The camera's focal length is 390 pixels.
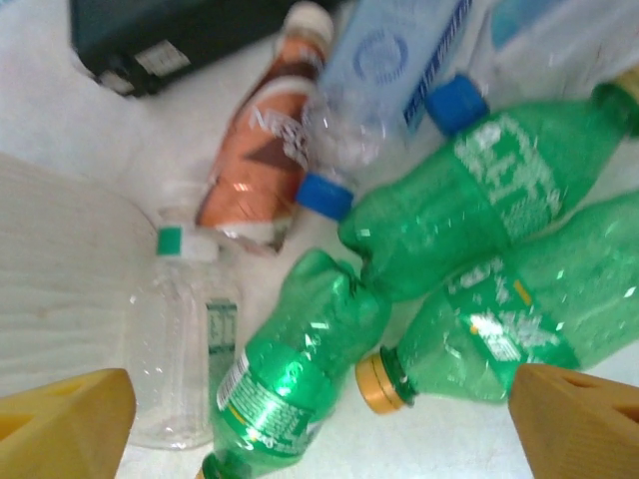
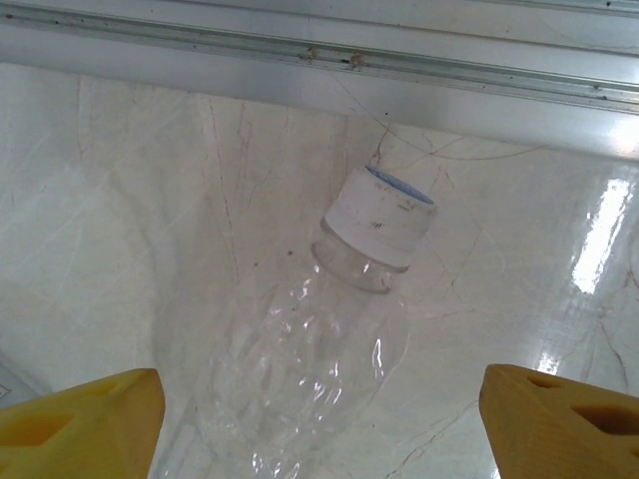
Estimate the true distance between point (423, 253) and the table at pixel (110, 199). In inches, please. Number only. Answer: 5.7
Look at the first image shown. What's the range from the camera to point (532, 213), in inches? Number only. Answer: 6.6
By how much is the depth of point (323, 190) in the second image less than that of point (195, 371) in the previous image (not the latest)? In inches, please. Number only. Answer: 2.7
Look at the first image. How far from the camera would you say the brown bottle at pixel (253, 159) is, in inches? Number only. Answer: 8.7
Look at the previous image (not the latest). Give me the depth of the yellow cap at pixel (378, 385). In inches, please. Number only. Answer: 7.5
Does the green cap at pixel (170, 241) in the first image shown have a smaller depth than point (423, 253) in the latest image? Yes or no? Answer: no
